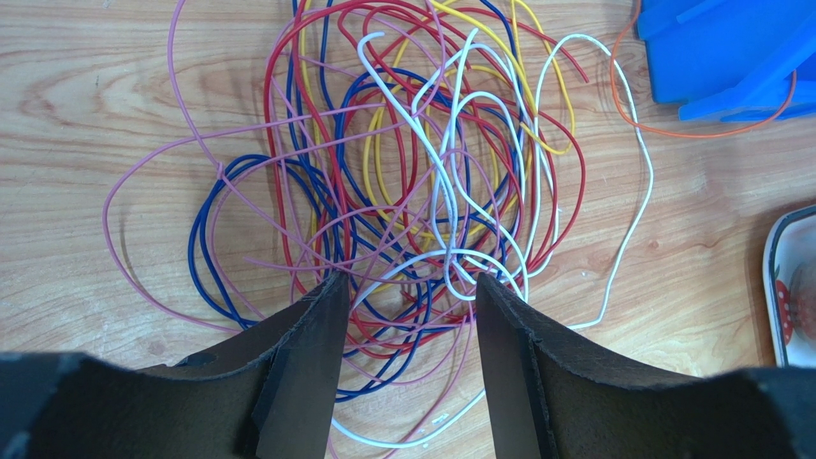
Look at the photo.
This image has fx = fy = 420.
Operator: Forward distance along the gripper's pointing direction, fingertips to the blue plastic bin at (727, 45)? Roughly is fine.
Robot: 14 centimetres.
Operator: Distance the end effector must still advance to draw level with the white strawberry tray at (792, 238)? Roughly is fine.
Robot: 12 centimetres.
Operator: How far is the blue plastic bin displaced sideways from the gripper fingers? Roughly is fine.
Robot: Right 17 centimetres.
